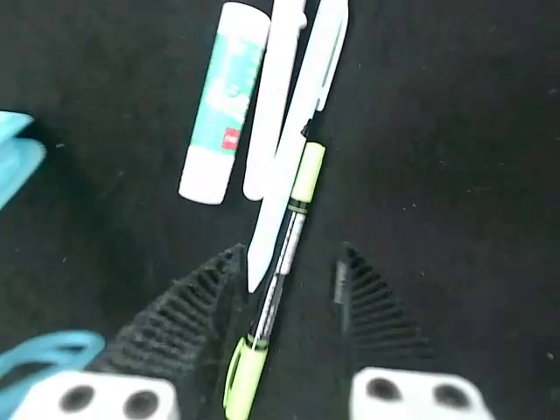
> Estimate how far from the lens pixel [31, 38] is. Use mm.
178 millimetres
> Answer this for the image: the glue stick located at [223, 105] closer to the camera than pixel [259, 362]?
Yep
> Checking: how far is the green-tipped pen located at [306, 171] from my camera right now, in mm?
172 millimetres
